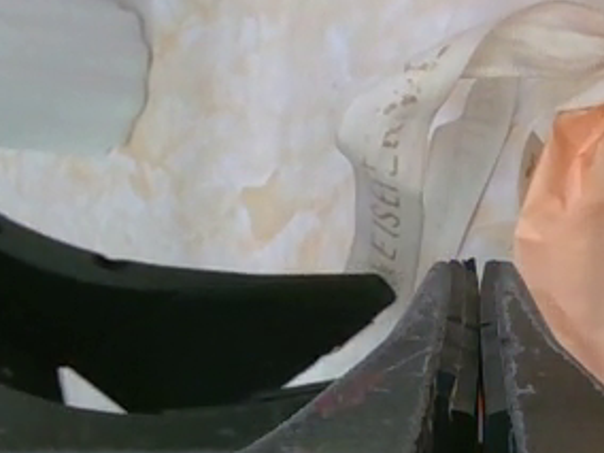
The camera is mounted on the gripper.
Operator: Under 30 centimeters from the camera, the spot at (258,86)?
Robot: No.
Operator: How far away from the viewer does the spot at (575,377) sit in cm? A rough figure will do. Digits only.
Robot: 9
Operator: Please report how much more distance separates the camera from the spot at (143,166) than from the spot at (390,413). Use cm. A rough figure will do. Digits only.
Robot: 41
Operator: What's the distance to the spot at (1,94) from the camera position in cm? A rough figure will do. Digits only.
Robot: 45
